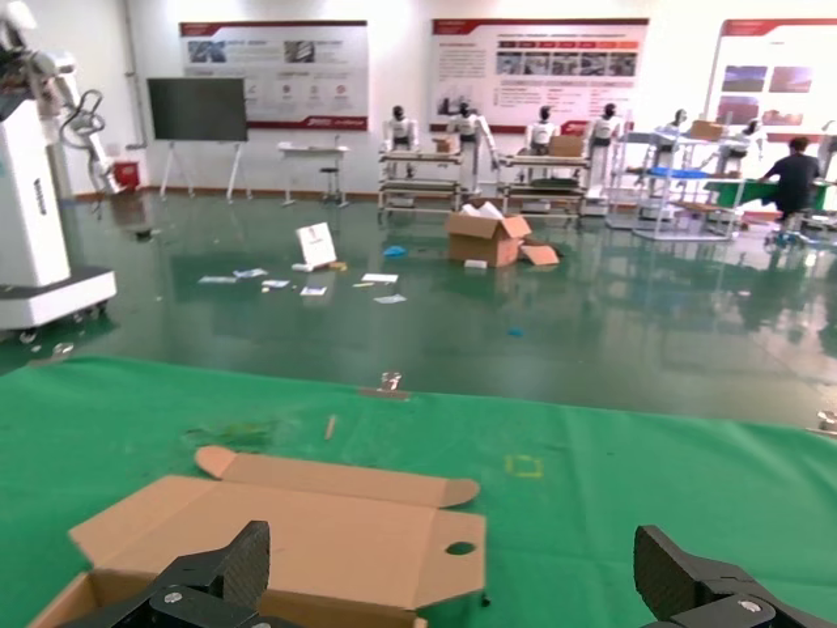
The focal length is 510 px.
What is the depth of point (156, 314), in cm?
310.5
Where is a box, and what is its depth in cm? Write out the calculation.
Location: (368, 550)
Opposite edges: (71, 537), (484, 537)
Size in pixels = 484 - 71 = 413 px
Real size ≈ 32.5 cm
Depth = focal length · real size / size in pixels = 510 · 32.5 / 413 = 40.1 cm
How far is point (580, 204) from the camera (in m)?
6.260
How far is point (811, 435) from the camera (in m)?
0.648
